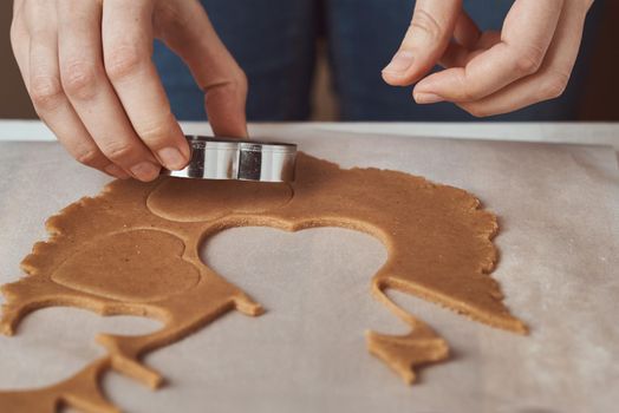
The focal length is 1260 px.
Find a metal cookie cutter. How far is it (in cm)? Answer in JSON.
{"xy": [239, 159], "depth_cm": 52.2}
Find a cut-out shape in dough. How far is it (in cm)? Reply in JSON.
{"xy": [130, 267], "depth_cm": 48.9}
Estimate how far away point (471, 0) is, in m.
0.649
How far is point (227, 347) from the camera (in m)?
0.454
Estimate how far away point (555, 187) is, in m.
0.559
